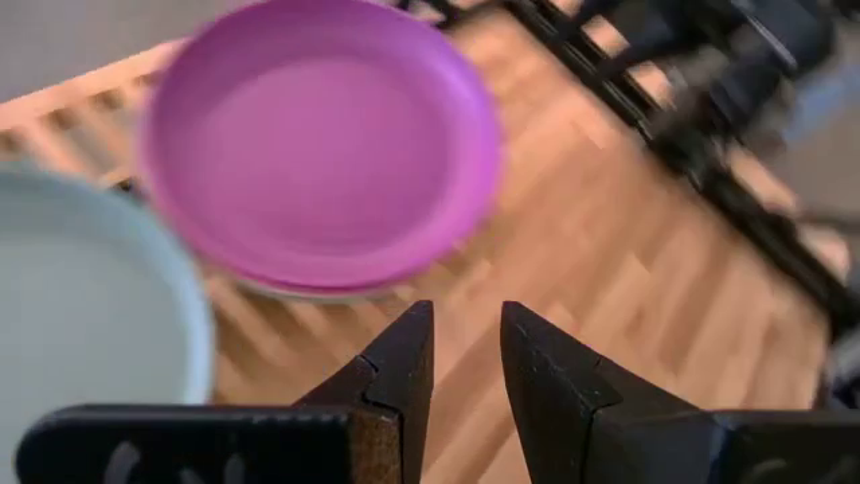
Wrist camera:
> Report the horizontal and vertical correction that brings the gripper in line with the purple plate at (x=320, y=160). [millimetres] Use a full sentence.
To face the purple plate head-on, the hand should translate 76 millimetres to the left and 16 millimetres up.
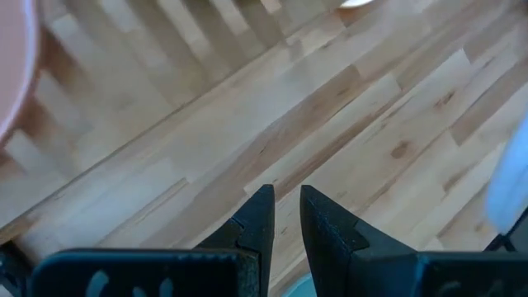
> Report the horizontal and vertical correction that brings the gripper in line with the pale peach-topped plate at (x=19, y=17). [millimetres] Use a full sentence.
To face the pale peach-topped plate at (x=19, y=17) head-on, the hand should translate 130 millimetres to the left and 72 millimetres up.
